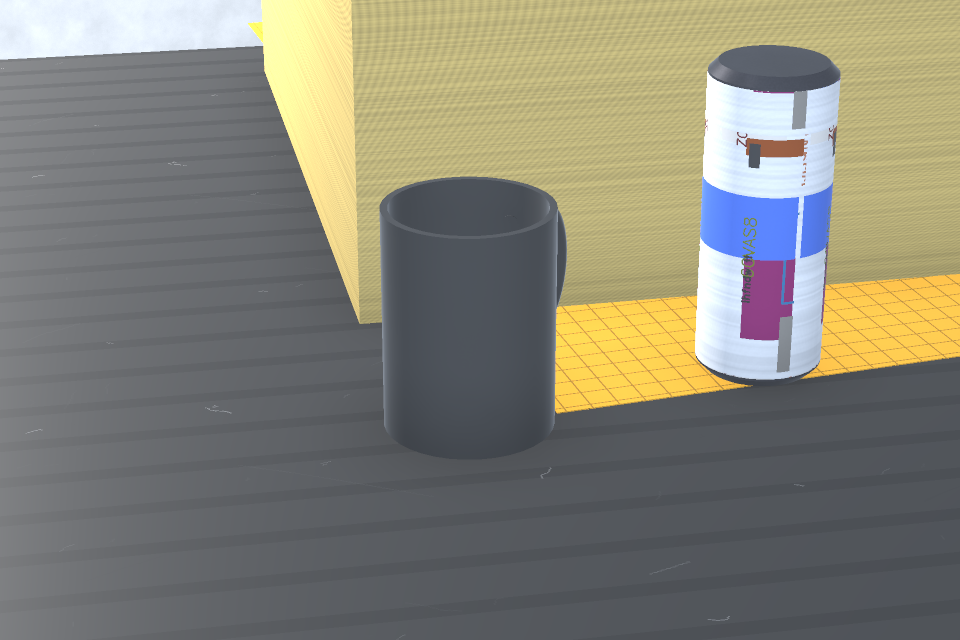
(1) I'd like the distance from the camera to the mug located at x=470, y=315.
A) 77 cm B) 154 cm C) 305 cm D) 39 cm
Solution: A
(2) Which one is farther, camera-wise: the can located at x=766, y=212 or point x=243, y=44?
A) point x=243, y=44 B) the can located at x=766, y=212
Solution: A
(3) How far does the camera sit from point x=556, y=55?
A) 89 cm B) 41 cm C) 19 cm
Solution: A
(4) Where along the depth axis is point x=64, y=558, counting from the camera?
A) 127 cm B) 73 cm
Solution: B
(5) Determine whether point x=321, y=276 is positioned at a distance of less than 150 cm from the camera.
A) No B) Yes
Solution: B
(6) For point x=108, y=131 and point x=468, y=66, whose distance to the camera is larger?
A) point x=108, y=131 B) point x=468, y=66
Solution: A
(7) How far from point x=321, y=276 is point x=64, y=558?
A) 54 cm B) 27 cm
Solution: B
